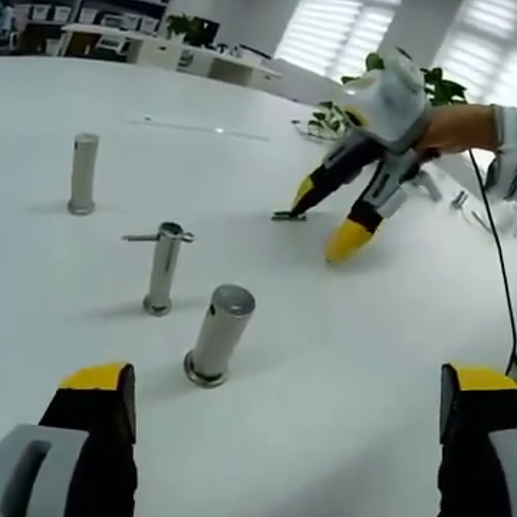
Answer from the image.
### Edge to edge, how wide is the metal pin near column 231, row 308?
1.7cm.

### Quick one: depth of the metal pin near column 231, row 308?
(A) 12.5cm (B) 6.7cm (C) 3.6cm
(A)

